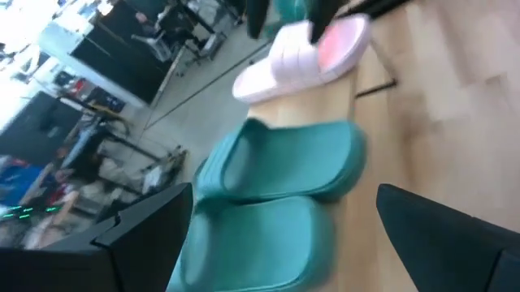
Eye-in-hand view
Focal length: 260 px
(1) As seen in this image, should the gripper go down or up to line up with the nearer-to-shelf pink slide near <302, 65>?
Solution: Up
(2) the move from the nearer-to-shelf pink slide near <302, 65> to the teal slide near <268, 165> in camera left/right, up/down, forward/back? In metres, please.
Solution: Left: 0.044 m, down: 0.126 m, back: 0.031 m
